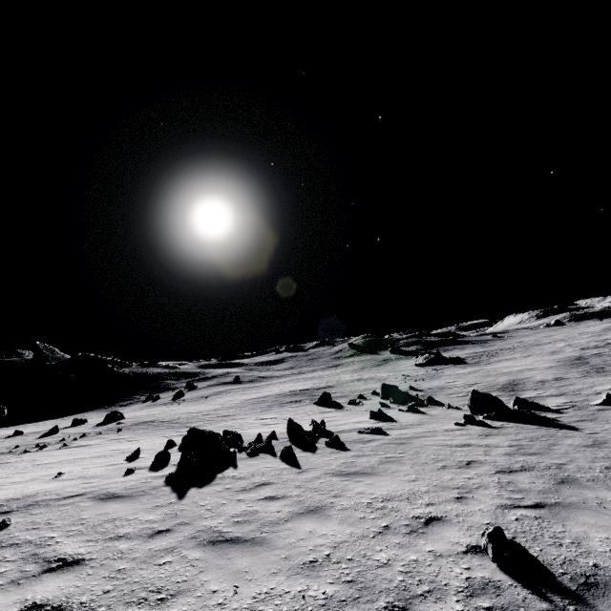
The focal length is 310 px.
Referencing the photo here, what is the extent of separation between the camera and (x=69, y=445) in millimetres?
19344

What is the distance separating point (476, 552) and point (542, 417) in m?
13.4

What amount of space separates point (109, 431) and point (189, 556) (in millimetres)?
25330

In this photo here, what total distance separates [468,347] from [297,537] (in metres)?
85.9

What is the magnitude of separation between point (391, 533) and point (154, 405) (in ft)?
171

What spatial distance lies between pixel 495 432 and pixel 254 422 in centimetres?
1469

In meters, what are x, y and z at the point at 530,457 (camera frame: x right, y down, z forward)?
(6.51, 4.41, 8.85)

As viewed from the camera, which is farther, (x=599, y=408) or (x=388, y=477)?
(x=599, y=408)

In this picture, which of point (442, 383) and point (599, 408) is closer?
point (599, 408)

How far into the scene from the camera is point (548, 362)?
35031 mm

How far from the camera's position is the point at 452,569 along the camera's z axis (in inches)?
160

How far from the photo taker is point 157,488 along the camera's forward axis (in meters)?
7.85

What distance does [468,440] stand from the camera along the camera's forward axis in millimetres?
11359

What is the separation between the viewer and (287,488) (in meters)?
7.41

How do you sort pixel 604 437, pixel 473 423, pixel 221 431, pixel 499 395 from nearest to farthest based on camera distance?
pixel 604 437
pixel 473 423
pixel 221 431
pixel 499 395

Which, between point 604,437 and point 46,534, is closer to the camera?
point 46,534

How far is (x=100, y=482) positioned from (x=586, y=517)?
1154 centimetres

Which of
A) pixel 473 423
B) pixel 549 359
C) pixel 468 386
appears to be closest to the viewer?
pixel 473 423

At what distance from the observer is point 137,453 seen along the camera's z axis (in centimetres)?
1250

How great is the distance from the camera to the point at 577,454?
8.87 meters

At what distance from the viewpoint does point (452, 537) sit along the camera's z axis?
15.9ft

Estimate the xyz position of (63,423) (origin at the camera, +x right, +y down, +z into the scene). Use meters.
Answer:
(-33.79, 16.46, 42.66)

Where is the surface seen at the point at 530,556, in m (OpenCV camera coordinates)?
(3.18, 3.54, 4.32)
